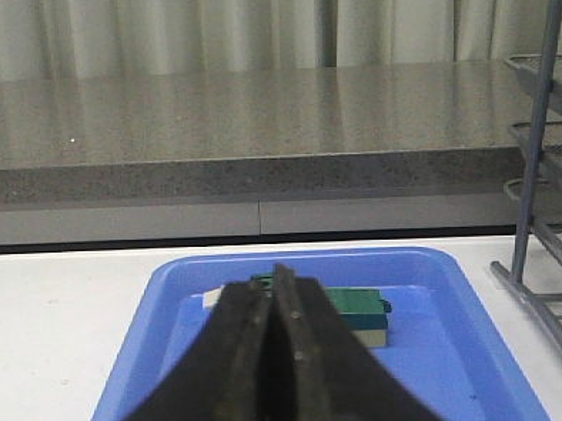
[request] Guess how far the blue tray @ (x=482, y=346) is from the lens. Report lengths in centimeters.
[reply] It's about 48.3 cm away.
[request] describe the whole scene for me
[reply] A blue tray sits on a white surface with some green and white blocky items in it, partly hidden by a dark, blurry gripper in front. Behind it is a wide speckled grey-brown panel with a lighter strip below. Part of a metal rack shows at the right edge.
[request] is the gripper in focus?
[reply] No, it's dark and blurry compared with the scene behind it.
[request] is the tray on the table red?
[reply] No, it's blue.
